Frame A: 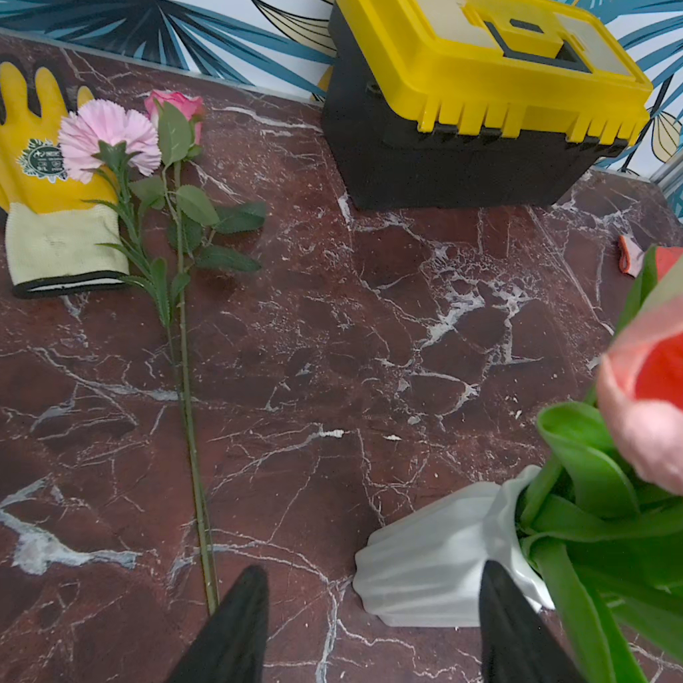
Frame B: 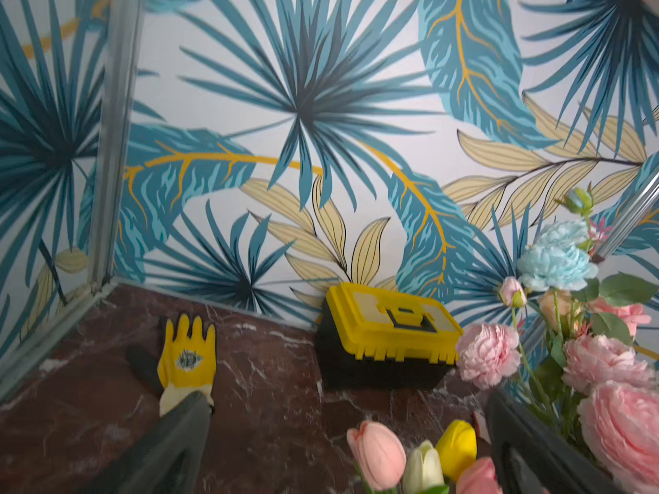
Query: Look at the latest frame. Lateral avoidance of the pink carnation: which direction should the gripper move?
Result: Left.
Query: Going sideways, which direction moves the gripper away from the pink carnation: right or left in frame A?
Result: Right.
